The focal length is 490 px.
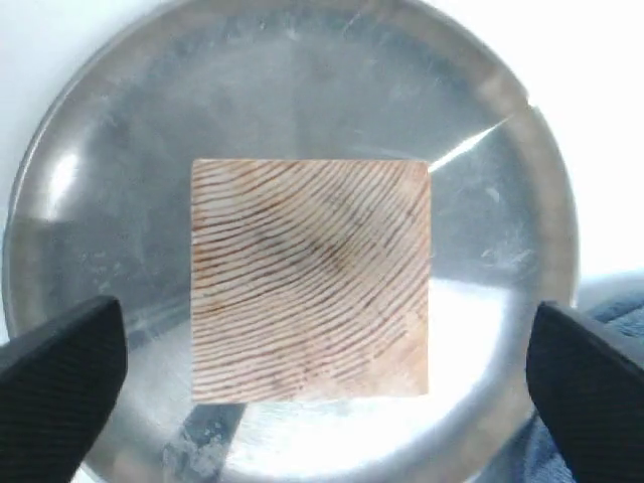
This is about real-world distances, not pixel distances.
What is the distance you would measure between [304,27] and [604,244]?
182 mm

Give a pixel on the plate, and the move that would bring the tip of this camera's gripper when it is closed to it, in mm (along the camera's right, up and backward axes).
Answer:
(303, 81), offset (-10, 100, -114)

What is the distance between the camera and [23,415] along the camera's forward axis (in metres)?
0.066

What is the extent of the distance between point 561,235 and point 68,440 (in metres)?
0.230

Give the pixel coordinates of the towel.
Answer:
[626, 329]

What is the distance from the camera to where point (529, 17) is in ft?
0.809

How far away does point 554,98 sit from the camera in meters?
0.248

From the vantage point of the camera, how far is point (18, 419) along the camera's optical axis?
0.211 feet

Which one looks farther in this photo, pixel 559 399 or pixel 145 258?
pixel 145 258

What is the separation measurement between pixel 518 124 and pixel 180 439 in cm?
22.0

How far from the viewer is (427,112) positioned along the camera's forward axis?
239 mm

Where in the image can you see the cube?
(310,279)

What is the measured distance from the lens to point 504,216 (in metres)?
0.243

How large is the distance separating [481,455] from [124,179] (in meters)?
0.212

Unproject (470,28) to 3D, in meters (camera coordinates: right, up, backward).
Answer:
(0.073, 0.094, -0.245)

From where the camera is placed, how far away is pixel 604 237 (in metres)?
0.251

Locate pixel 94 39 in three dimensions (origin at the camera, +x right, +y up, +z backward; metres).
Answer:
(-0.106, 0.084, -0.233)

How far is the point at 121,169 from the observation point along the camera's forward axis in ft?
0.754

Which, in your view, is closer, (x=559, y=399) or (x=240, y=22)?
(x=559, y=399)
